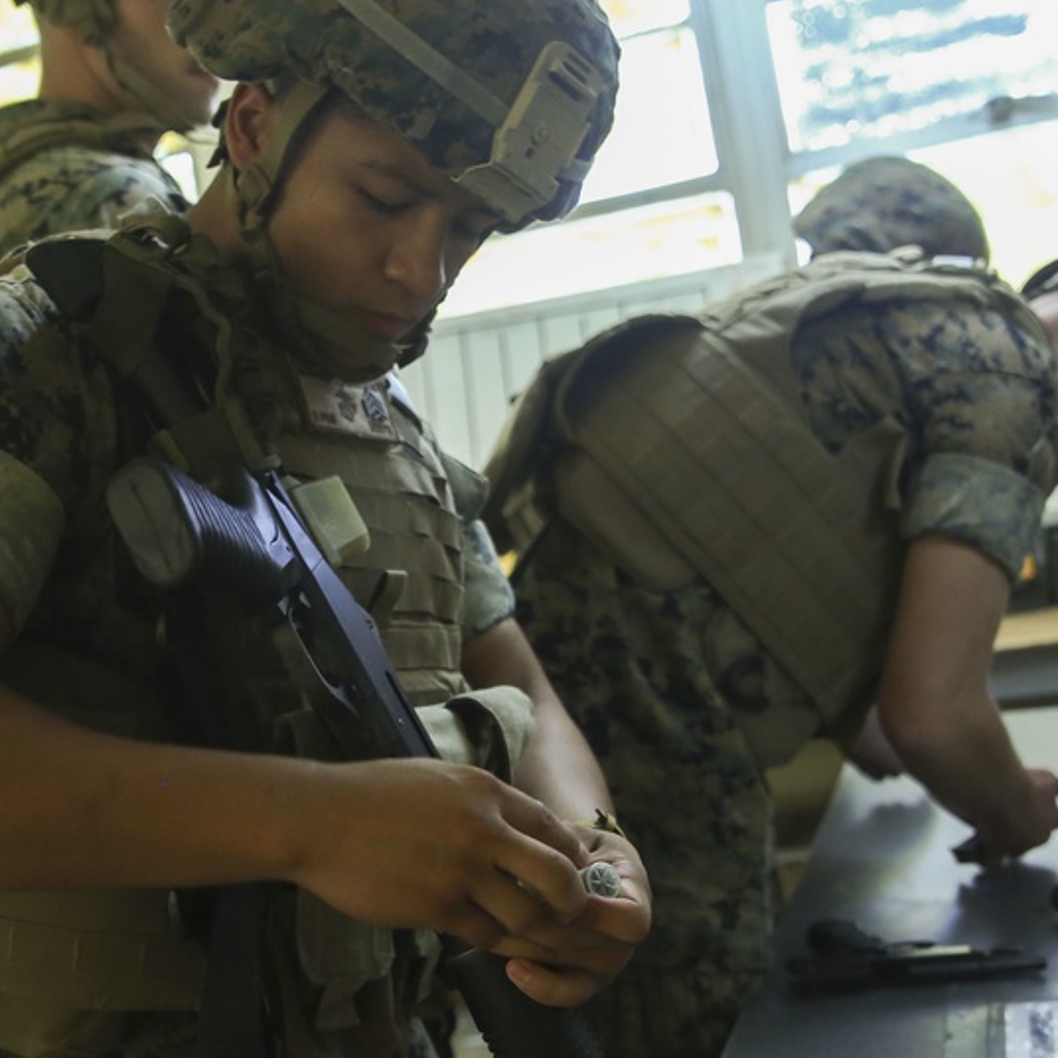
**Check: the soldier wearing helmet near 91,30 nearer than 3 meters to camera? (Y/N)**
Y

**depth from camera for the combat helmet near 411,44
Roughly is fine.**
1.3 meters

**How much distance separates the camera from the camouflage flak vest near 731,474? Roughly is fine.**
1.8 meters

**Give me the direct distance from the soldier wearing helmet near 91,30 to the combat helmet near 411,44. Roughly is fine.**
0.8 meters

